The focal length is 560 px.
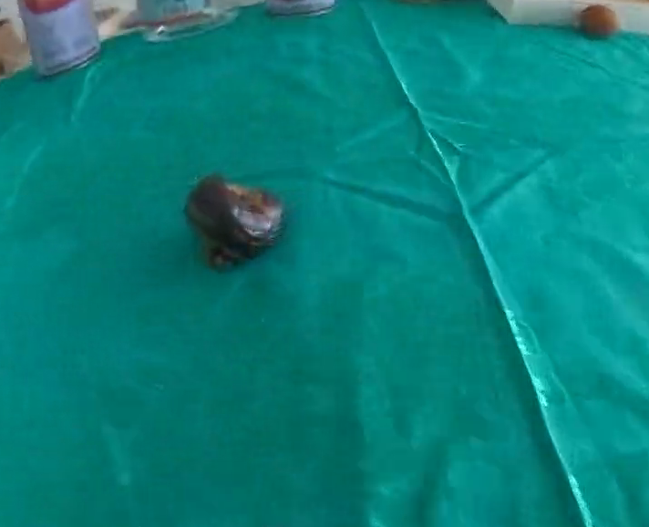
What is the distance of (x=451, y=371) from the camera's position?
17.1 cm

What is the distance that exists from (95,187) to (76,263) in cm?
6.1

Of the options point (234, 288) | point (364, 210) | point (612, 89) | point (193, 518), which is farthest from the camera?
point (612, 89)

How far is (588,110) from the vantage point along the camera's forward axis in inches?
11.65

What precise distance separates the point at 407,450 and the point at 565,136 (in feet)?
0.657

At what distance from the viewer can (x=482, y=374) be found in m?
0.169

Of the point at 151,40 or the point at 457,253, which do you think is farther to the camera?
the point at 151,40

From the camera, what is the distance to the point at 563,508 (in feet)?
0.433

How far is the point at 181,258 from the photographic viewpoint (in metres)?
0.229

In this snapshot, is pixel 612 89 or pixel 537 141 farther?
pixel 612 89

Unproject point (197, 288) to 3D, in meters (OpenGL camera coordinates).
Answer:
(-0.049, -0.008, -0.214)

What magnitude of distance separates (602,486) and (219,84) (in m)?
0.322

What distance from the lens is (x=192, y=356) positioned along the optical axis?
190 mm

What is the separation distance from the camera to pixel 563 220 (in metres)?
0.222

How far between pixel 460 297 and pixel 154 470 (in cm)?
11.8

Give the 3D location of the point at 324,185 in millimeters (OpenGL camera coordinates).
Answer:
(-1, 35, -253)

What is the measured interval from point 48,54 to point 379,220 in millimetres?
375

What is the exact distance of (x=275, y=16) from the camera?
1.490 ft

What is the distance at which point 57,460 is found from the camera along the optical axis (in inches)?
6.54

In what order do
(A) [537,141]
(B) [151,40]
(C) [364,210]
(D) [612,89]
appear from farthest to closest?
1. (B) [151,40]
2. (D) [612,89]
3. (A) [537,141]
4. (C) [364,210]

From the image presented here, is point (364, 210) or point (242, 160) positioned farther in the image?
point (242, 160)

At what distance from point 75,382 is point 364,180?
14.7 cm

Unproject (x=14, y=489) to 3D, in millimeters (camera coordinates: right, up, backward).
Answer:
(-111, -66, -160)
